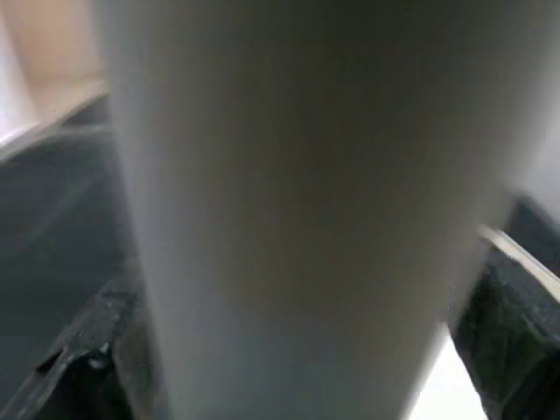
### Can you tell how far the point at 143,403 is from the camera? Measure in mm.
68 mm.

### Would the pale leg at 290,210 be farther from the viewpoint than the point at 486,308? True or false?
False.

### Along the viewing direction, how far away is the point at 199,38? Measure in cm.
3.9 cm.

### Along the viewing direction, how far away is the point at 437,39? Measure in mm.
37 mm.

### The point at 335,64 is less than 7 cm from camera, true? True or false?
True.

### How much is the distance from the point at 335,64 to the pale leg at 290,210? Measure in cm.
1.8 cm.

